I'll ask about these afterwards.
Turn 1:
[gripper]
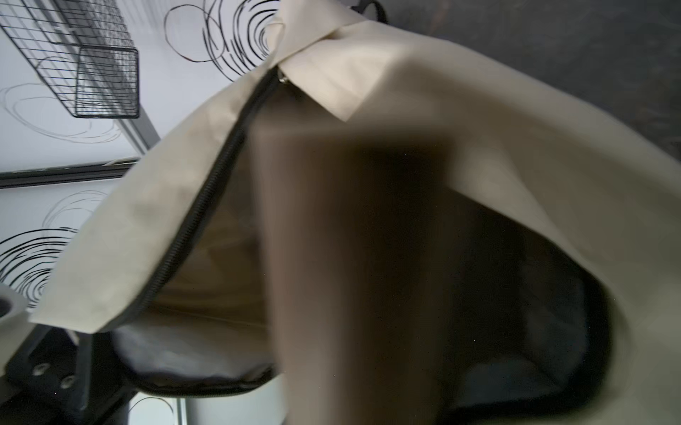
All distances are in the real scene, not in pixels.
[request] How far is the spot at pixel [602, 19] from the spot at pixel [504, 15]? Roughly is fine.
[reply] The distance is about 2 inches.
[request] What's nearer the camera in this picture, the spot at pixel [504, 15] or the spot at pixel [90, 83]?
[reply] That would be the spot at pixel [504, 15].
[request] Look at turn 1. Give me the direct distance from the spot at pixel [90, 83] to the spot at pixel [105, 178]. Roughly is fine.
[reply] ~16 inches
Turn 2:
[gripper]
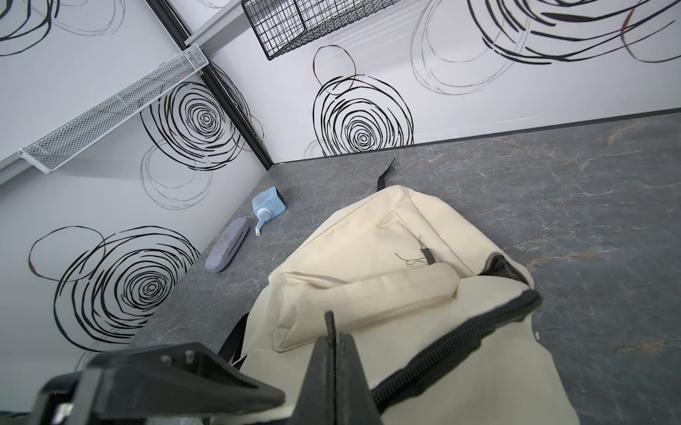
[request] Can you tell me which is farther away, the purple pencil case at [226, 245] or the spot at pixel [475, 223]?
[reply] The more distant is the purple pencil case at [226, 245].
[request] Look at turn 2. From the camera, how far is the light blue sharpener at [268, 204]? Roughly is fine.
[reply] Maybe 25 inches.
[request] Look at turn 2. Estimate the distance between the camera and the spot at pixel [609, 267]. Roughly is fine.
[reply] Looks like 11 inches.
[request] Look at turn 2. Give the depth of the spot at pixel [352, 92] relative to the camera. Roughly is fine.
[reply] 25 inches.
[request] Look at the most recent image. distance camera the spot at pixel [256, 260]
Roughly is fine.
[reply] 23 inches, roughly.
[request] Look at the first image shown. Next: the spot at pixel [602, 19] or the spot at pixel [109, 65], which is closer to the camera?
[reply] The spot at pixel [602, 19] is closest.
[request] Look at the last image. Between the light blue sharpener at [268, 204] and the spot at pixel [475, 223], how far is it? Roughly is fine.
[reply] ~19 inches
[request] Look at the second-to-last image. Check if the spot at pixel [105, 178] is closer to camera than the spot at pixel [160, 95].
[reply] No.
